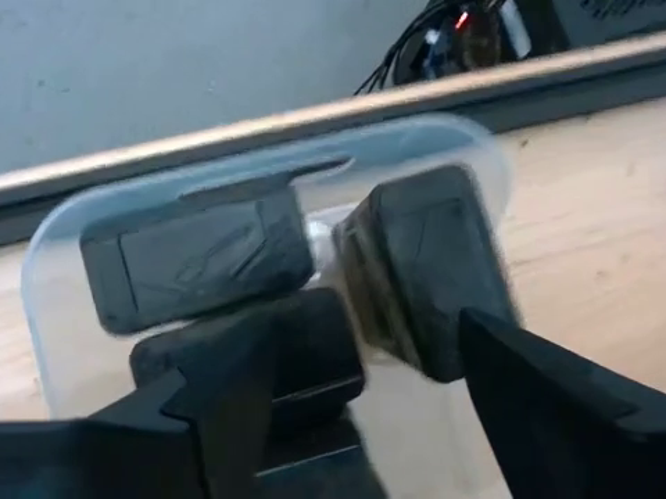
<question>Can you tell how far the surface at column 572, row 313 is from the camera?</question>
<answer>9 inches.</answer>
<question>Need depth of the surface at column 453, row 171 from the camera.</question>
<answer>5 inches.</answer>
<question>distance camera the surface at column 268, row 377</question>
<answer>4 inches.</answer>
